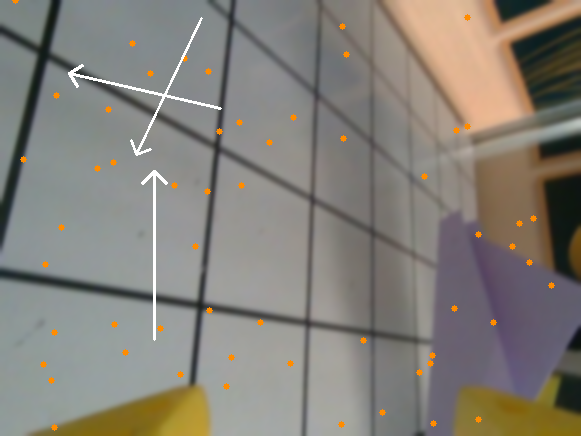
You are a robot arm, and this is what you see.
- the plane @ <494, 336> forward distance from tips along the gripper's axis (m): 0.10
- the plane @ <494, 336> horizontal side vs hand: right
